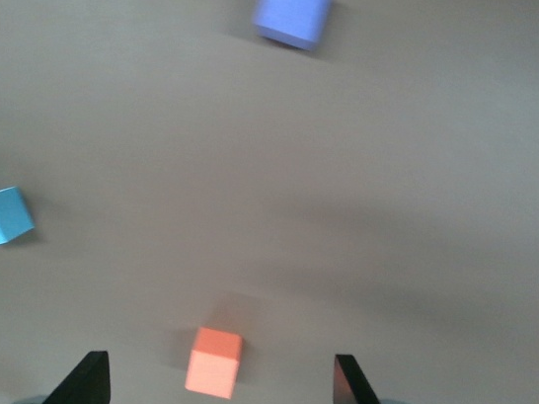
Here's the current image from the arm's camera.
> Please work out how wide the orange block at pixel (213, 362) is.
2.6 inches
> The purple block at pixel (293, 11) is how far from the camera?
14.6 inches
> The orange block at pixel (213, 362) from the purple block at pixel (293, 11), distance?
16.5 inches
